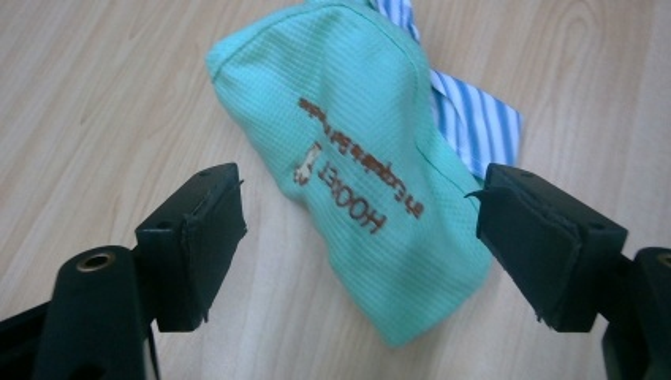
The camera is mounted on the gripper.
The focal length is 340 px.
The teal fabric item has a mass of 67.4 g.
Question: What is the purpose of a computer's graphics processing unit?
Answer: A graphics processing unit performs many calculations in parallel, chiefly to render images and video.

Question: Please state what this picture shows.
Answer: The picture shows a teal fabric item with brown printing and a blue-and-white striped piece of fabric on a light wood-grain surface, between two dark gripper fingers.

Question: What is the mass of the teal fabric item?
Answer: 67.4 g

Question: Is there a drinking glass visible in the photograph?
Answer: No, there is no drinking glass visible.

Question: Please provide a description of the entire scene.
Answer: A teal textured fabric item bearing brown printed text lies on a pale wood-grain surface, with a blue-and-white striped piece of fabric protruding beside it. Two dark gripper fingers extend into view from the left and right sides.

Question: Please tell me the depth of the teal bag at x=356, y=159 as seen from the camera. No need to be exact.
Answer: About 15 cm.

